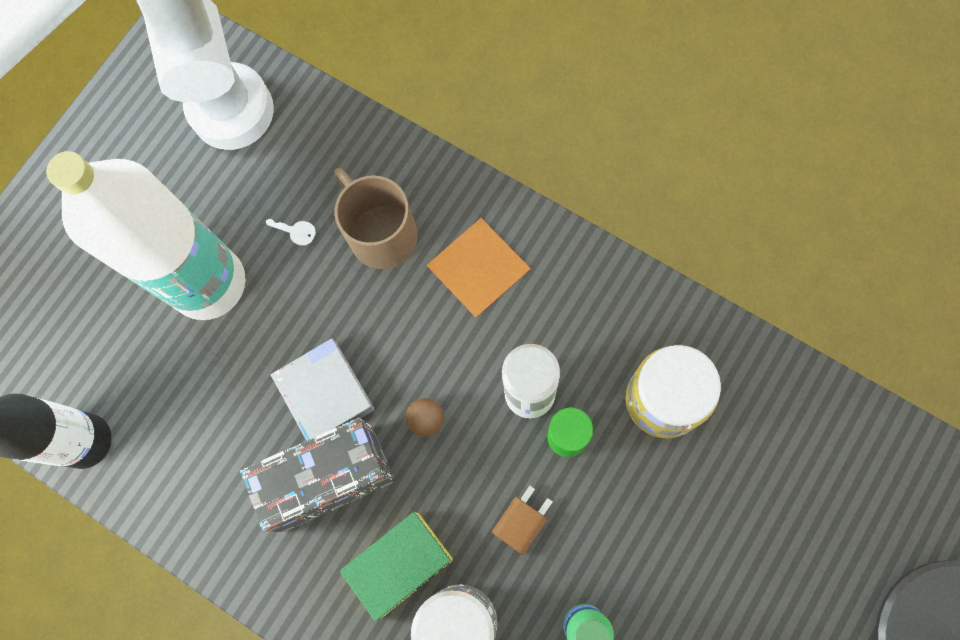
Query: Which one is closer to the lens, pixel (829,223) or pixel (515,535), in this image?
Result: pixel (515,535)
Query: How far is the tile at (478,267) from where the picture was taken? (in centimeters)
Result: 96.6
Query: Is it the ball at (424,417) or pixel (499,165) that's closer to the camera?
Result: ball at (424,417)
Query: I want to know how far the box at (322,390) is from the tile at (478,267). (in centimeters)
Result: 21.6
Query: Looking at this photo, what's the depth of the plug at (521,523)? (in centimeters)
Result: 88.3
Query: How far does the plug at (521,523) sit from the ball at (424,417)? (in centimeters)
Result: 14.5
Query: Depth estimate for the box at (322,390), please. (in centimeters)
Result: 91.6
Query: Depth comparison between pixel (673,113) and pixel (820,523): which is farther?
Result: pixel (673,113)
